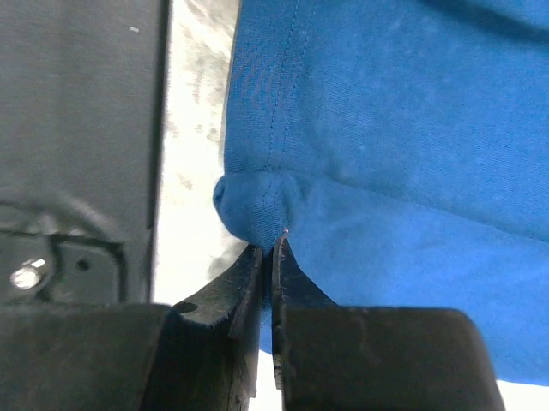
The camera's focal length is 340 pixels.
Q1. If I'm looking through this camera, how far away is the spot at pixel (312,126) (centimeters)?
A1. About 14.0 cm.

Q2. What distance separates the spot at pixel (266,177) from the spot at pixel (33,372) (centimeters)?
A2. My estimate is 11.8 cm.

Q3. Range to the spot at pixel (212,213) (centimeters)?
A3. 15.6 cm.

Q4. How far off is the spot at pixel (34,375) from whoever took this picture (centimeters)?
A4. 3.0 cm or so.

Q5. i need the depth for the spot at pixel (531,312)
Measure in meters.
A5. 0.178 m from the camera.

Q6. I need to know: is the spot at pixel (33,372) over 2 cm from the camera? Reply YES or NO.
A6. YES

